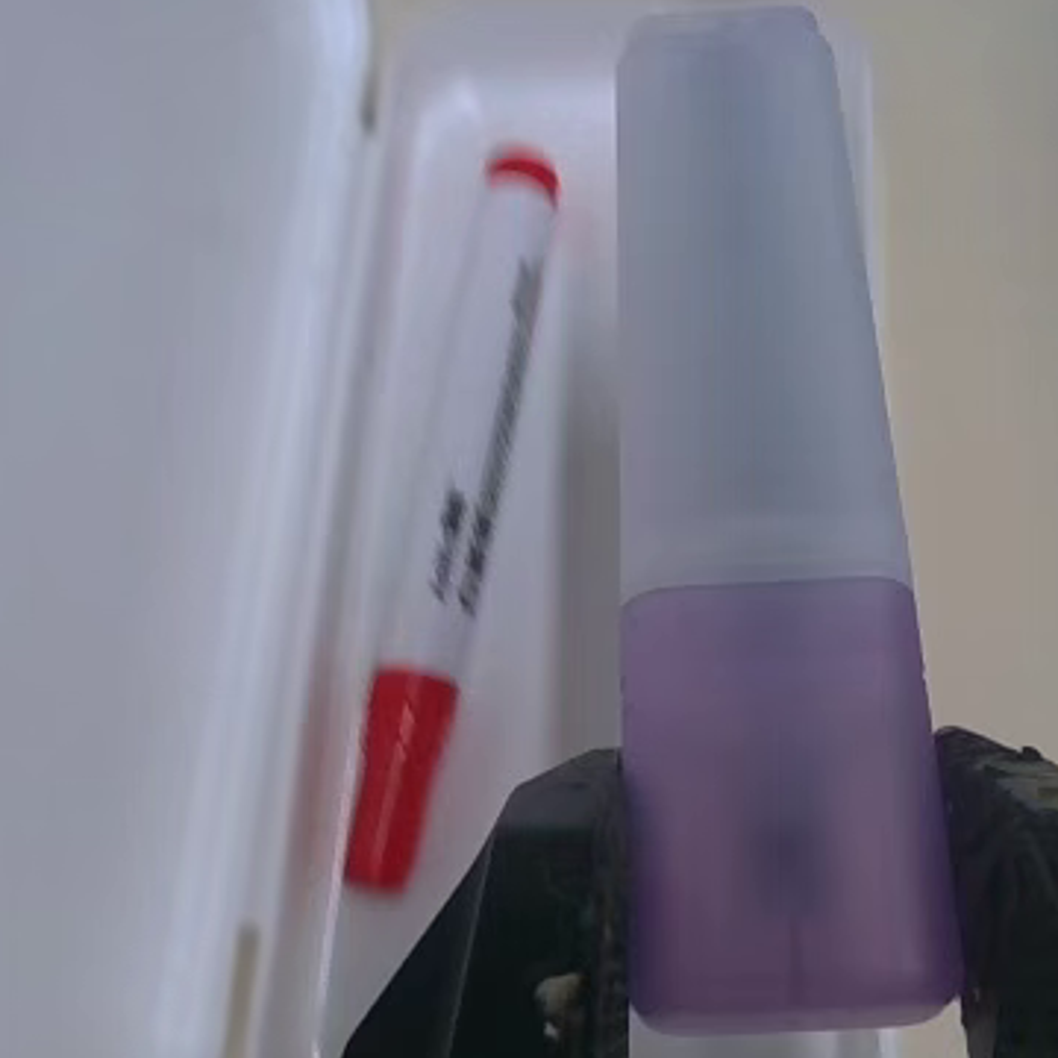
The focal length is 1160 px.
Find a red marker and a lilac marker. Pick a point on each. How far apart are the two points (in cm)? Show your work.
Red marker: at (498, 292), depth ~ 20.2 cm
Lilac marker: at (792, 894), depth ~ 8.7 cm
Offset across the image ~ 9.4 cm
Depth offset = 20.2 - 8.7 = 11.5 cm
Straight-line distance = sqrt(offset across the image**2 + depth offset**2) = sqrt(9.4**2 + 11.5**2) = 14.9 cm
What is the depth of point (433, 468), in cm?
18.9
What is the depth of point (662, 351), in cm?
11.1
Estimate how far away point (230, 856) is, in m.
0.179
